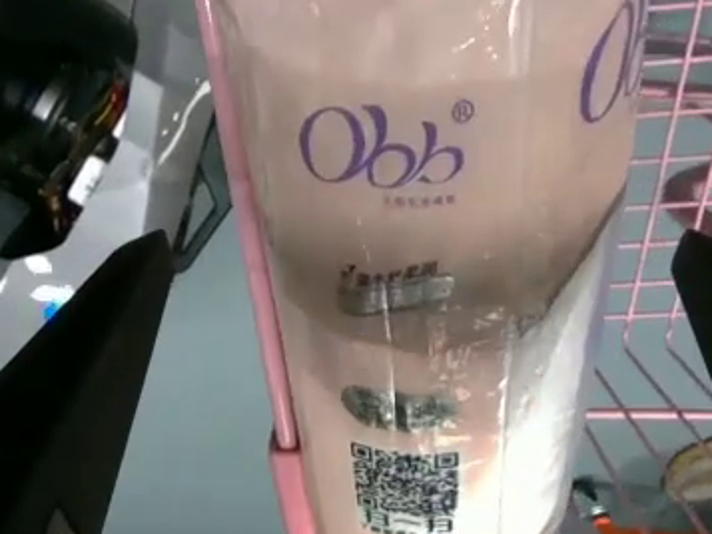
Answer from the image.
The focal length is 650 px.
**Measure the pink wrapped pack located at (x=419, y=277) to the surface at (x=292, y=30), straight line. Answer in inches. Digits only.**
1.9

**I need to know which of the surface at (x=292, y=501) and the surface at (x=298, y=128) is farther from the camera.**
surface at (x=292, y=501)

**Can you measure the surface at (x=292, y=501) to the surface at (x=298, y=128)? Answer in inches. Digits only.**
5.7

